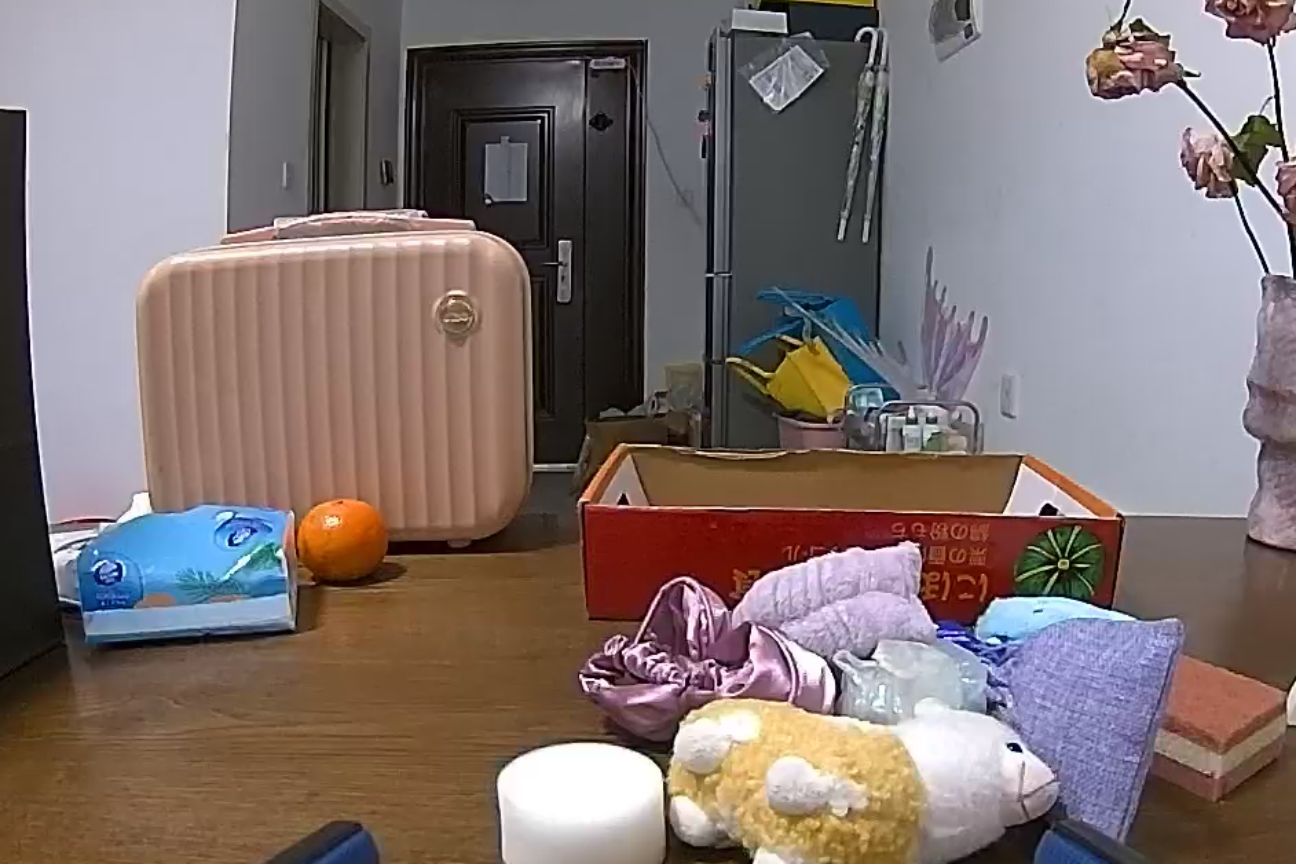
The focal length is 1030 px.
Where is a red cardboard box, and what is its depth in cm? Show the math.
Pixel: (1002, 523)
Endpoints: (582, 532), (1120, 539)
Size in pixels = sqrt((1120 - 582)^2 + (539 - 532)^2) = 538 px
True size: about 32.8 cm
Depth = focal length * true size / size in pixels = 1030 * 32.8 / 538 = 62.8 cm
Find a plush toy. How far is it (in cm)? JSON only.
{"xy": [841, 809], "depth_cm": 31.4}
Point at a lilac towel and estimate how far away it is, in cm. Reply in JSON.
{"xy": [1094, 685], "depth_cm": 35.9}
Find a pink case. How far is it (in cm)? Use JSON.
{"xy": [306, 362], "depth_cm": 71.2}
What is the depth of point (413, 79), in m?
4.560
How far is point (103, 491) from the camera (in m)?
2.804
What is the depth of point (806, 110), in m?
3.129
